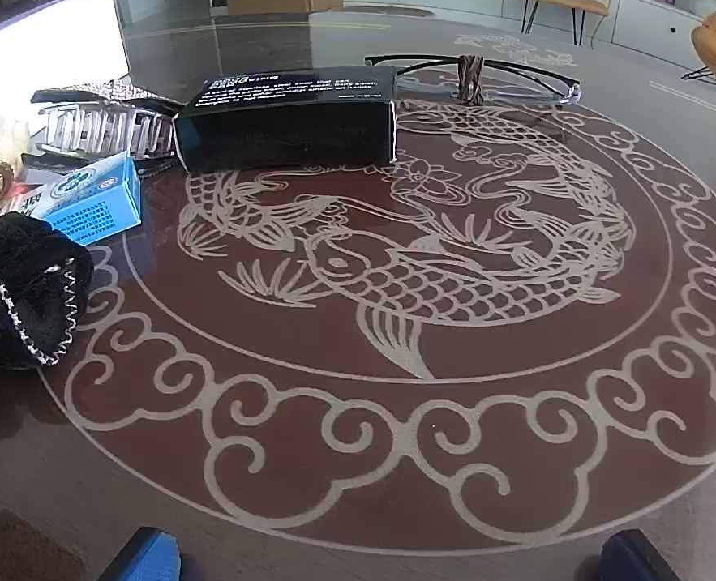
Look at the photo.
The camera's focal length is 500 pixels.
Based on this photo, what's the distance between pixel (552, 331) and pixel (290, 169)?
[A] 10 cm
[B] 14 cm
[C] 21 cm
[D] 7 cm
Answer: B
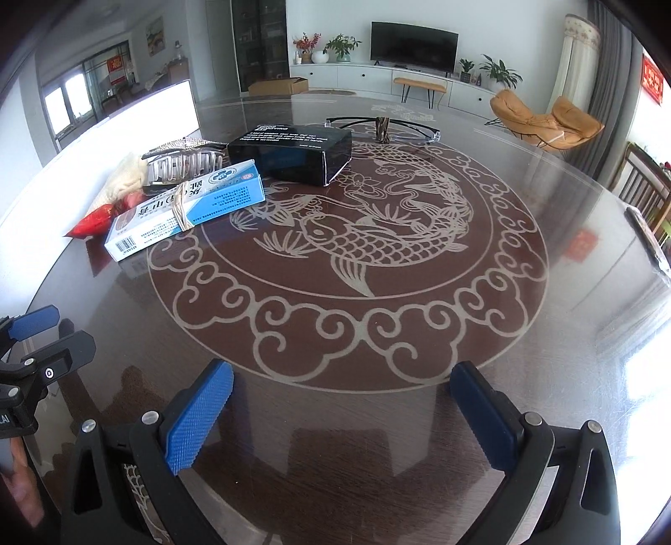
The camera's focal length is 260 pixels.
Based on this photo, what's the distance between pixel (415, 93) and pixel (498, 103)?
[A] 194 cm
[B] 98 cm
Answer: B
